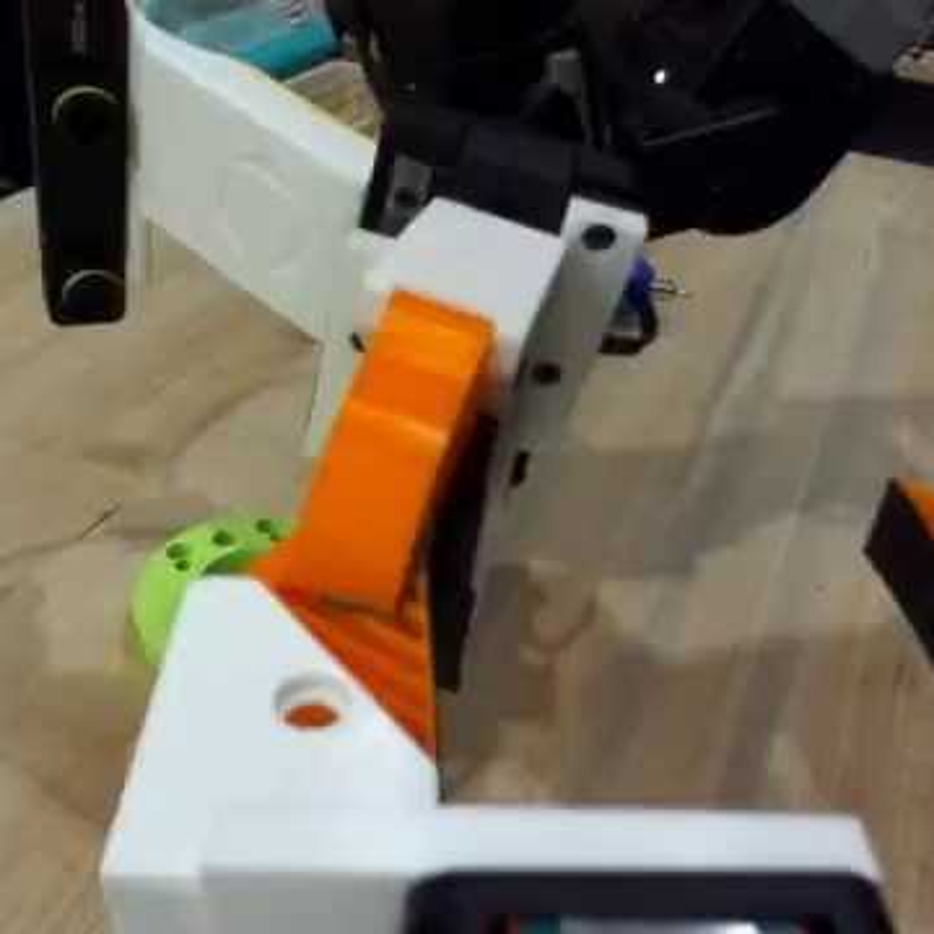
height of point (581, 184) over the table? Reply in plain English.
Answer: It's 0.21 m up.
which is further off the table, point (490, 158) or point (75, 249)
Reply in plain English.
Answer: Point (490, 158) is higher.
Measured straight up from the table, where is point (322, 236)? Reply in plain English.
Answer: It's 0.18 m up.
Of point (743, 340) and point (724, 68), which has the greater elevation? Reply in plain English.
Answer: Point (724, 68) is higher.
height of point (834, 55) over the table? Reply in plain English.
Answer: It's 0.23 m up.
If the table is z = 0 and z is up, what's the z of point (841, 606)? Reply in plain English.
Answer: It's 0.00 m up.
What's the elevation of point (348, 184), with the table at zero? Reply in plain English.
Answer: It's 0.20 m up.
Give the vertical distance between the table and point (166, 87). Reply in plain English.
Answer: It's 0.21 m up.
